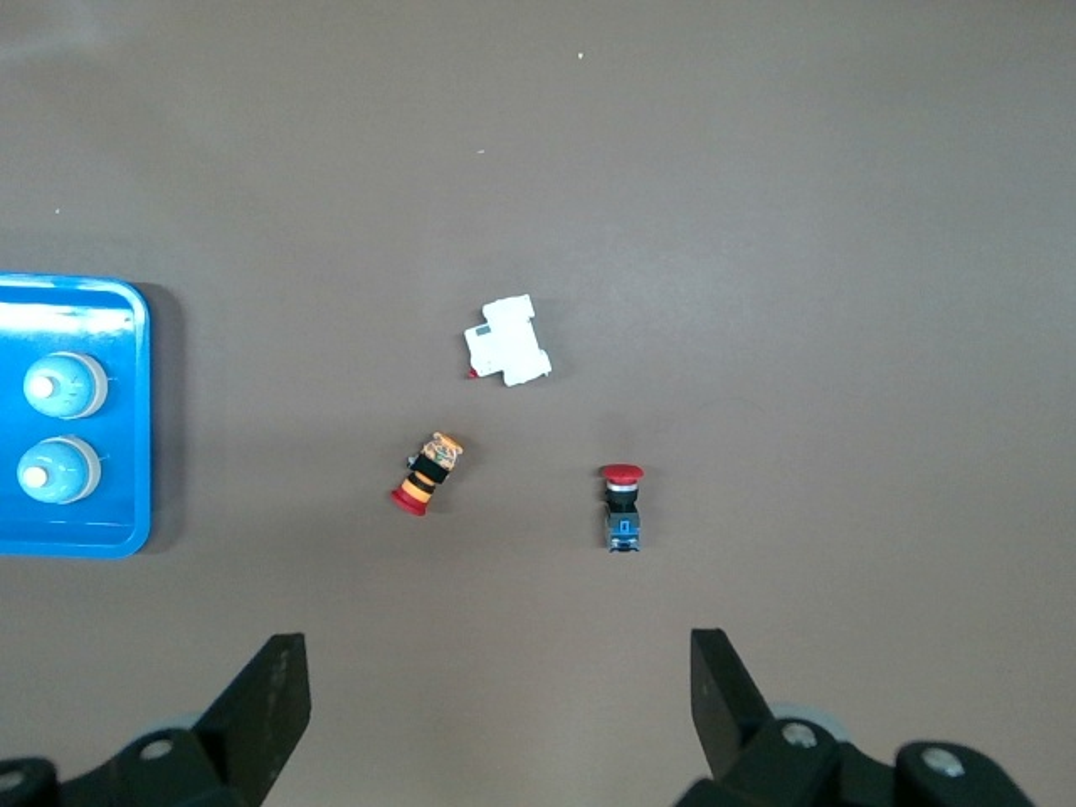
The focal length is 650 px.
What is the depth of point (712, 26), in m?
0.599
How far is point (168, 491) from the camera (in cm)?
63.7
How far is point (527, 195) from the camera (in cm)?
61.3
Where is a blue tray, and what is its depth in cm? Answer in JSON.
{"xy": [94, 318], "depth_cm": 61.7}
